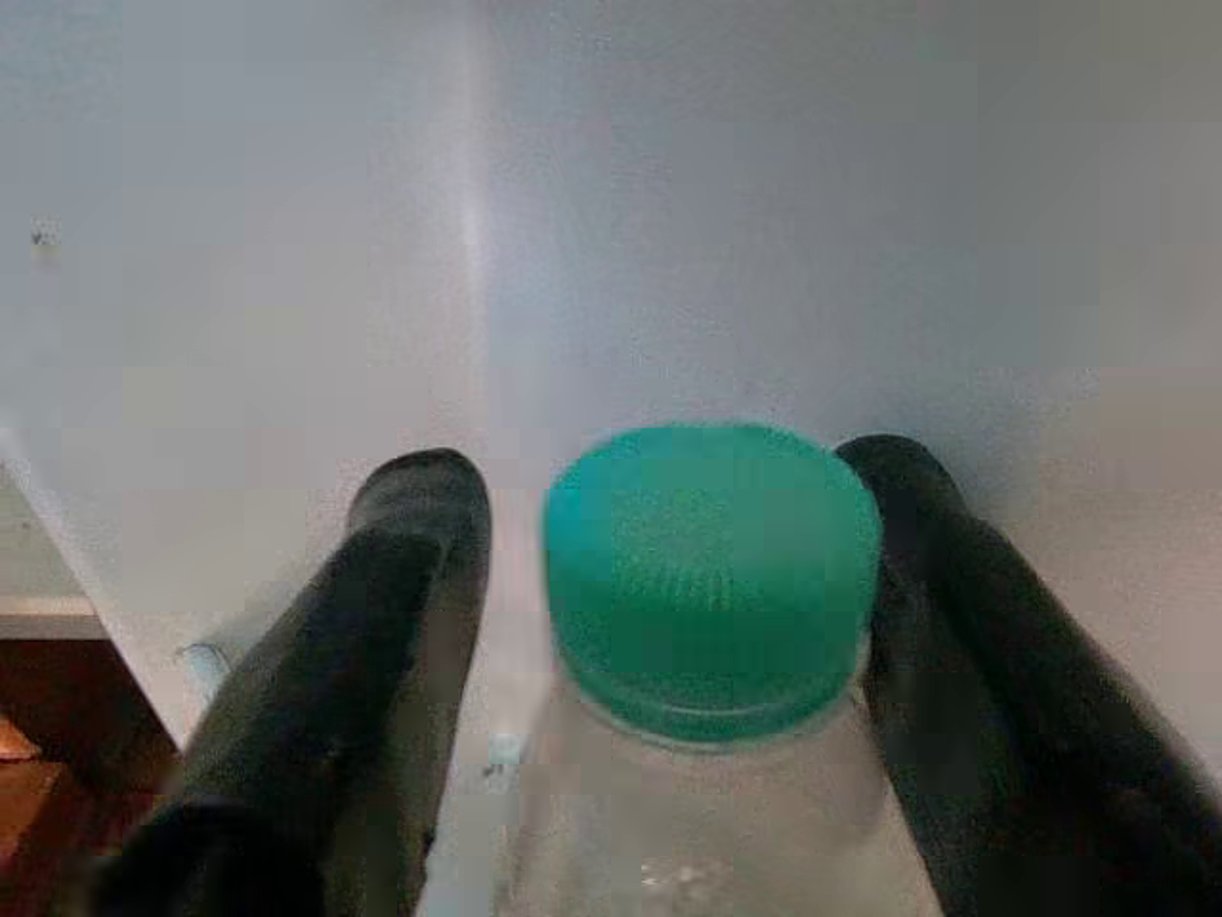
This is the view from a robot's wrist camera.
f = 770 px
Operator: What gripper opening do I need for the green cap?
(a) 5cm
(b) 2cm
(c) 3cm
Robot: c
